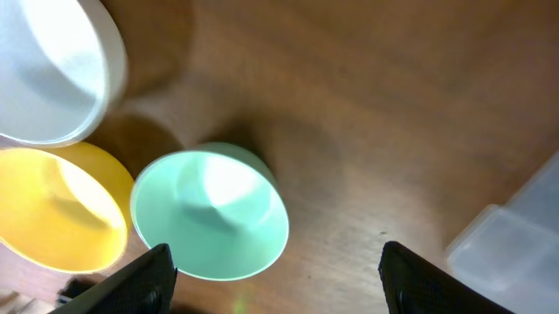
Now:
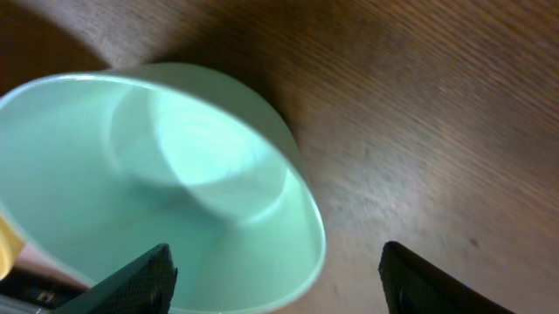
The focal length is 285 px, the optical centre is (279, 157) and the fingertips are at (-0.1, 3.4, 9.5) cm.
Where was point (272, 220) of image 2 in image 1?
[264, 225]
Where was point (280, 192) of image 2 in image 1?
[269, 208]
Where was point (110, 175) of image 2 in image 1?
[172, 202]
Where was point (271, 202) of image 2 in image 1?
[263, 214]
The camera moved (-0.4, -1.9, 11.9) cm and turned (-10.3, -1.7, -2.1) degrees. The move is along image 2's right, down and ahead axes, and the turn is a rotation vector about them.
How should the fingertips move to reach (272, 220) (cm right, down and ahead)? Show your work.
In image 1: (264, 225)
Lens distortion: small
Corrected for the turn = (264, 225) rotated by (10.3, 1.7, 2.1) degrees = (271, 172)
Shift in y = 172 - 220 = -48 px
Pixels from centre = 172 - 157 = 15 px
Depth = (focal length * move down - pixels from centre * move ahead) / shift = (285 * (-1.9) - 15 * 11.9) / (-48) = (-541.5 - 178.5) / (-48) = -720 / (-48) = 15.0 cm
Right of the camera = (x - centre x) * depth / focal length = (272 - 279) * 15.0 / 285 = -0.4 cm
Down from the camera = (y - centre y) * depth / focal length = (220 - 157) * 15.0 / 285 = 3.3 cm
From the fingertips = (right, down, depth) - fingertips = (-0.4, 3.3, 15.0) - (-0.1, 3.4, 9.5) = (-0.3, -0.1, 5.5) cm
Between the fingers? no
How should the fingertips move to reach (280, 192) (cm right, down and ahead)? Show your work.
In image 1: (269, 208)
Lens distortion: small
Corrected for the turn = (269, 208) rotated by (10.3, 1.7, 2.1) degrees = (277, 156)
Shift in y = 156 - 192 = -36 px
Pixels from centre = 156 - 157 = -1 px
Depth = (focal length * move down - pixels from centre * move ahead) / shift = (285 * (-1.9) - (-1) * 11.9) / (-36) = (-541.5 - (-11.9)) / (-36) = -529.6 / (-36) = 14.7 cm
Right of the camera = (x - centre x) * depth / focal length = (280 - 279) * 14.7 / 285 = 0.1 cm
Down from the camera = (y - centre y) * depth / focal length = (192 - 157) * 14.7 / 285 = 1.8 cm
From the fingertips = (right, down, depth) - fingertips = (0.1, 1.8, 14.7) - (-0.1, 3.4, 9.5) = (0.2, -1.6, 5.2) cm
Between the fingers? no
